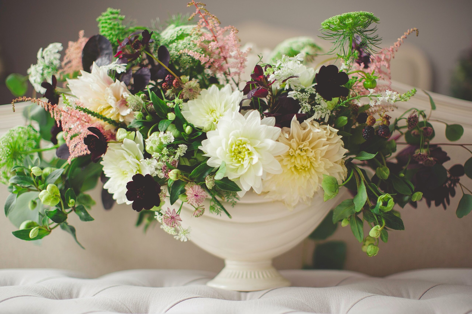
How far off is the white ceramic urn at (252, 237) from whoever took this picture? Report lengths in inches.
18.8 inches

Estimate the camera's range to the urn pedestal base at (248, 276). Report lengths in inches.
20.3 inches

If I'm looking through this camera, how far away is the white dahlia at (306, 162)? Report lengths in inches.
16.5 inches

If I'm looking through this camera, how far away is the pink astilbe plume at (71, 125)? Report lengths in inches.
17.3 inches

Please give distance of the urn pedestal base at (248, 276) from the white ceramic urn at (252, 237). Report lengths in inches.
3.0 inches

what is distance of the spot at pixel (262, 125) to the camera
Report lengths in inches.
15.4 inches

